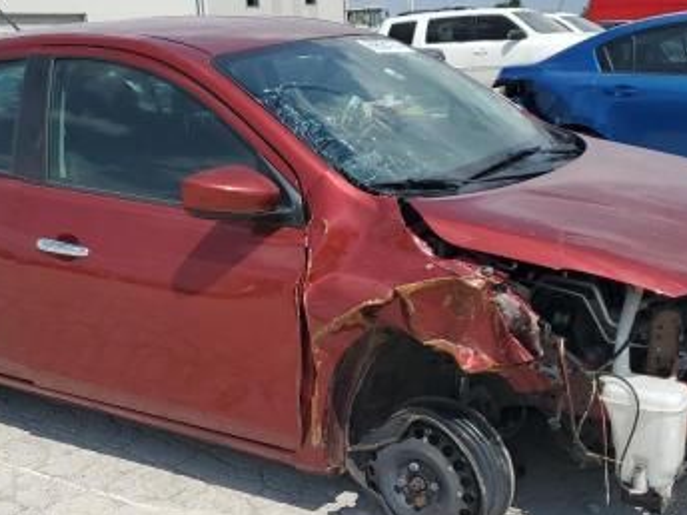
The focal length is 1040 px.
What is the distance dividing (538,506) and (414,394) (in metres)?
0.62

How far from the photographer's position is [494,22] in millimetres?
16836

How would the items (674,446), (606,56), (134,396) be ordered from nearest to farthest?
(674,446), (134,396), (606,56)

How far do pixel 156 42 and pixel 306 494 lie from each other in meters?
1.74

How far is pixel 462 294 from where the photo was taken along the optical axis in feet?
9.90

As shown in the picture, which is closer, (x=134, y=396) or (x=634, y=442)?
(x=634, y=442)

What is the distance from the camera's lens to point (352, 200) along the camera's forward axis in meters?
3.27

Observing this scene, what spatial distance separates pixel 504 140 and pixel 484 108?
29 cm

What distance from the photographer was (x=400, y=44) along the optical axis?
458 centimetres

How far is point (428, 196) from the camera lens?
3355mm

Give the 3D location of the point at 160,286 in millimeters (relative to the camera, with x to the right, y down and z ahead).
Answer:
(-625, 99, 3527)

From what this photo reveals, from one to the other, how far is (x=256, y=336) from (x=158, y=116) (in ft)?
2.95

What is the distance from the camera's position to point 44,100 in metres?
3.93

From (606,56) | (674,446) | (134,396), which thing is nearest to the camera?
(674,446)

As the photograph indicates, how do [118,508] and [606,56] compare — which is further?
[606,56]

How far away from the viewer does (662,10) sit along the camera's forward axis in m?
20.6

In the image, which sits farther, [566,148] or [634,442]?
[566,148]

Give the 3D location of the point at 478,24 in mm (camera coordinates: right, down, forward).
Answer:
(2112, -3668, 16927)

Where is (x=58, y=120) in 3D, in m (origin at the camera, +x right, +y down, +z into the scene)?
(-1.07, -0.52, 3.90)

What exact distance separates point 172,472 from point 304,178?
1.40 meters

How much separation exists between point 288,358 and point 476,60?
45.4ft

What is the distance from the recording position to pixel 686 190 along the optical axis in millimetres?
3665

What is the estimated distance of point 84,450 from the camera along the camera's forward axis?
427 cm
